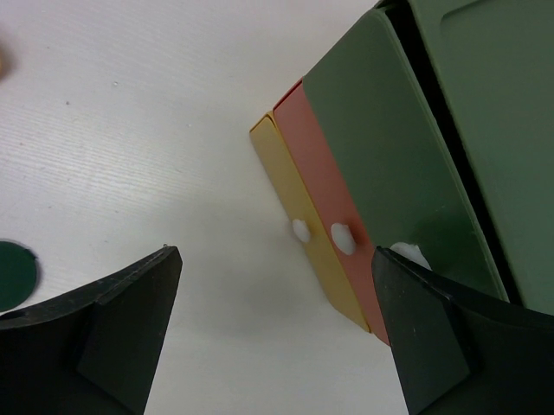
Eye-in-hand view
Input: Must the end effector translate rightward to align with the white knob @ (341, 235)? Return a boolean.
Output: True
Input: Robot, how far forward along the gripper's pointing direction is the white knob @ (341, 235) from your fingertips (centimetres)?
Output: About 4.1cm
